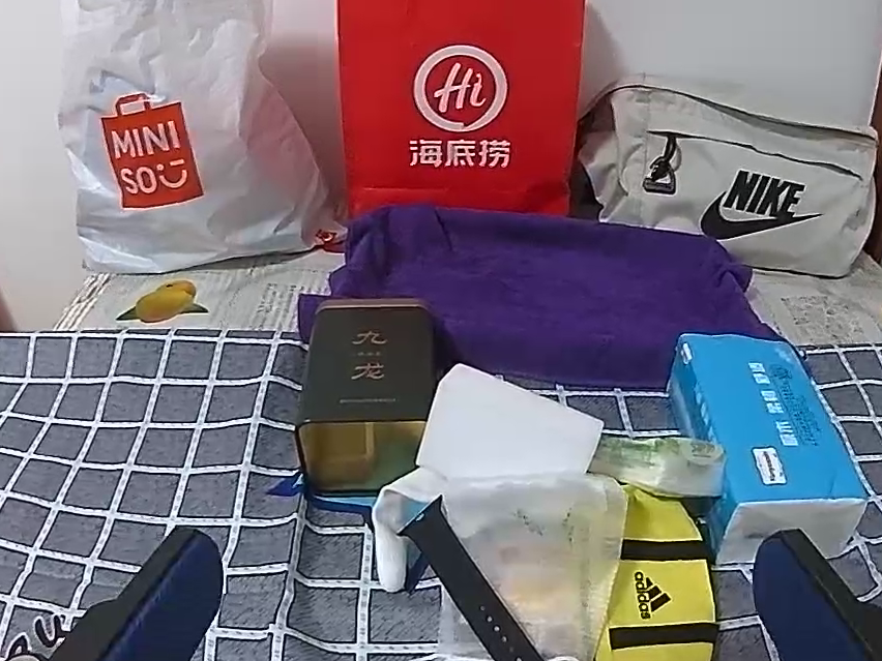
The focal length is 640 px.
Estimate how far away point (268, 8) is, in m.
0.471
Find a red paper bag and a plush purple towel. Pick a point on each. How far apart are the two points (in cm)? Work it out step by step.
Red paper bag: at (457, 61), depth ~ 53.7 cm
Plush purple towel: at (526, 294), depth ~ 55.1 cm
Difference across the image ~ 22.3 cm
Depth difference = 55.1 - 53.7 = 1.4 cm
Total distance = sqrt(difference across the image**2 + depth difference**2) = sqrt(22.3**2 + 1.4**2) = 22.3 cm
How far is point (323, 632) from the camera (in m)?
0.288
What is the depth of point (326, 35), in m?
0.611
